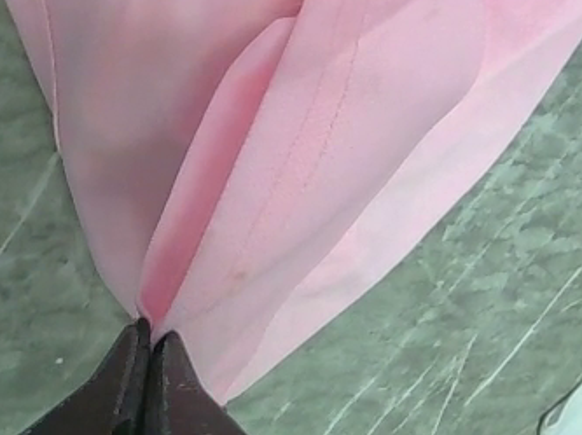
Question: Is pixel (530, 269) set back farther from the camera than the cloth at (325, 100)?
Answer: Yes

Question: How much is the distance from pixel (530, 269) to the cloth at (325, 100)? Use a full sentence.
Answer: Between pixel (530, 269) and the cloth at (325, 100), the distance is 19.9 centimetres.

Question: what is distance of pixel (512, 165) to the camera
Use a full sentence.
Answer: From the viewpoint of this photo, pixel (512, 165) is 34.5 centimetres away.

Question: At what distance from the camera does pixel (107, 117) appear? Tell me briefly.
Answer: Pixel (107, 117) appears at a camera distance of 22.7 centimetres.

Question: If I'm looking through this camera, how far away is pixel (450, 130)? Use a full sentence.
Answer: The estimated depth of pixel (450, 130) from the camera is 30.7 centimetres.

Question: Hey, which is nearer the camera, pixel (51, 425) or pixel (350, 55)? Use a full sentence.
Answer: For pixel (51, 425) versus pixel (350, 55), closer to the camera is pixel (51, 425).

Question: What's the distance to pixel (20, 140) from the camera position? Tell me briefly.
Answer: The scene depth at pixel (20, 140) is 21.4 centimetres.

